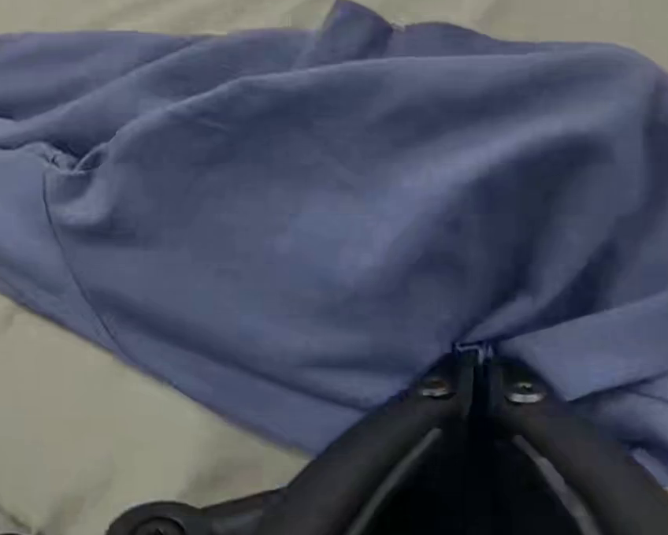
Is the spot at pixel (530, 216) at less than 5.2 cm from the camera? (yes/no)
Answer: No.
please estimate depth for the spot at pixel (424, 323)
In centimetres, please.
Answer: 11 cm.
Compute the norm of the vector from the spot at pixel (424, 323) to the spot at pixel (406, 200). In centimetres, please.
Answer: 3 cm.
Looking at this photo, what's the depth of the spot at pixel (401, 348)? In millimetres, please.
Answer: 115 mm.
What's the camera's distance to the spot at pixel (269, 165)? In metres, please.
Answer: 0.13 m.
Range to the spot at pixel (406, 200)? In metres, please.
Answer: 0.11 m.
